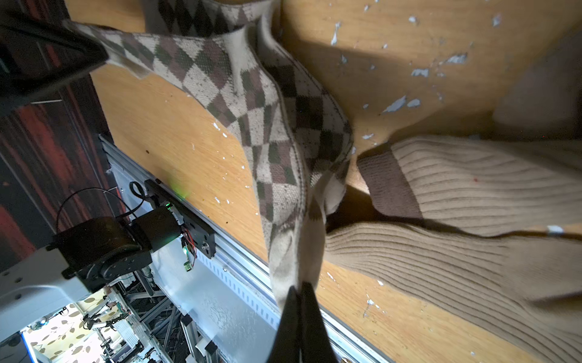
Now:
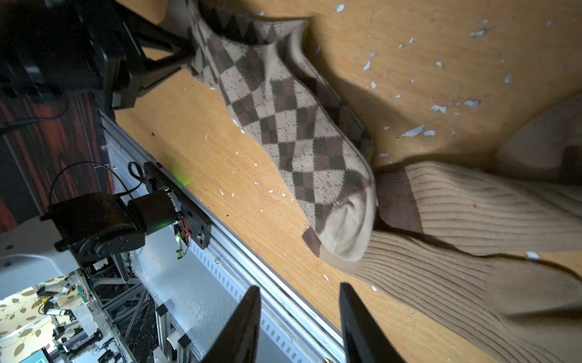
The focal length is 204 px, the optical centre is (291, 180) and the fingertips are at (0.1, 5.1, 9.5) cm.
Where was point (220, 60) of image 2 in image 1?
[177, 61]
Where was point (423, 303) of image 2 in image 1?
[434, 294]
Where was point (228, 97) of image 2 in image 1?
[200, 102]
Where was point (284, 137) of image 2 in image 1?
[255, 140]
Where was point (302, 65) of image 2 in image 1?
[275, 52]
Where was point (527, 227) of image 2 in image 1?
[541, 197]
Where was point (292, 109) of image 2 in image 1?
[261, 106]
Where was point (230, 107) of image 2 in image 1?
[208, 111]
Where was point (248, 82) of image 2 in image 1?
[214, 79]
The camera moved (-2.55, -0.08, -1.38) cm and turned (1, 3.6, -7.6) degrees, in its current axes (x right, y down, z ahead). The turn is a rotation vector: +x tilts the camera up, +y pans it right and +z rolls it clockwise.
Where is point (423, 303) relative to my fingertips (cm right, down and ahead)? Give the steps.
Match in image 1: (434, 294)
Lens distortion: small
Corrected for the turn = (434, 294) rotated by (-1, -3.6, 7.6) degrees = (401, 311)
Shift in x = 401 - 423 = -22 px
Pixels from centre = 401 - 291 = 110 px
Depth = (focal length × move right - pixels from centre × move ahead) / shift = (204 × (-2.55) - 110 × (-1.38)) / (-22) = (-520.2 - (-151.8)) / (-22) = -368.4 / (-22) = 16.7 cm
Right of the camera ≈ 10.8 cm
Down from the camera ≈ 9.4 cm
From the fingertips = (right, down, depth) - fingertips = (10.8, 9.4, 16.7) - (0.1, 5.1, 9.5) = (10.7, 4.3, 7.2) cm
Between the fingers? no
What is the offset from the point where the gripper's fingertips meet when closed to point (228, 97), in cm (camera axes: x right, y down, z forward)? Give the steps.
Match in image 1: (200, 102)
Lens distortion: small
Corrected for the turn = (200, 102) rotated by (-1, -3.6, 7.6) degrees = (196, 91)
Shift in x = 196 - 228 = -32 px
Pixels from centre = 196 - 291 = -95 px
Depth = (focal length × move right - pixels from centre × move ahead) / shift = (204 × (-2.55) - (-95) × (-1.38)) / (-32) = (-520.2 - 131.1) / (-32) = -651.3 / (-32) = 20.4 cm
Right of the camera ≈ -6.3 cm
Down from the camera ≈ -7.8 cm
From the fingertips = (right, down, depth) - fingertips = (-6.3, -7.8, 20.4) - (0.1, 5.1, 9.5) = (-6.4, -12.9, 10.9) cm
Between the fingers? no
